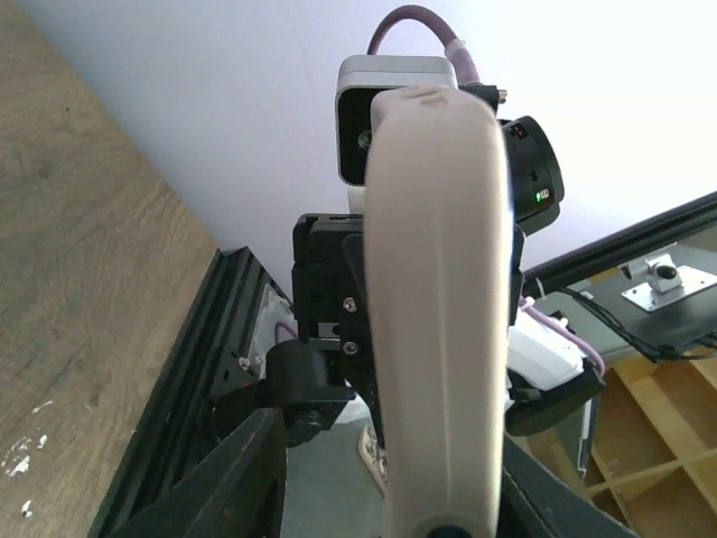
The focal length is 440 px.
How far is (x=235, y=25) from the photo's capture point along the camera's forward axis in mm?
529

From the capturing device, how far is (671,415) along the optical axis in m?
3.24

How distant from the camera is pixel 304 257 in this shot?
198 millimetres

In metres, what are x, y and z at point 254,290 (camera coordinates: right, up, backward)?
(-0.163, -0.027, -0.663)

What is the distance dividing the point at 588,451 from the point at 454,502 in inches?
29.94

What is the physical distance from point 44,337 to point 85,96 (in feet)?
1.01

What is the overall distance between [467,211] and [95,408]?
1.277 ft

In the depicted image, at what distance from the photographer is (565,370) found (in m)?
0.40

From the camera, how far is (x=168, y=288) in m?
0.49

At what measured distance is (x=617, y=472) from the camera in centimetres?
313.2

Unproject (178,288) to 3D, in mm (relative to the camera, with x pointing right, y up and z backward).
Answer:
(-213, -18, -505)

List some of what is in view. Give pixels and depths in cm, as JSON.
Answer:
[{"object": "wall", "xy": [626, 67], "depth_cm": 57.3}, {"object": "pale plastic phone case", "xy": [437, 313], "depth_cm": 5.1}]

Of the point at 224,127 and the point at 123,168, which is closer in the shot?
the point at 123,168

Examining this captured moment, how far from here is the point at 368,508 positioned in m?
0.70

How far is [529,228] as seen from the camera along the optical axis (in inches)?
11.19

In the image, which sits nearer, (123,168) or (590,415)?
(123,168)

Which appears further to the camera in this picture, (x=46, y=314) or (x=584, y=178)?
(x=584, y=178)

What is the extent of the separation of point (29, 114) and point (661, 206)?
0.85m
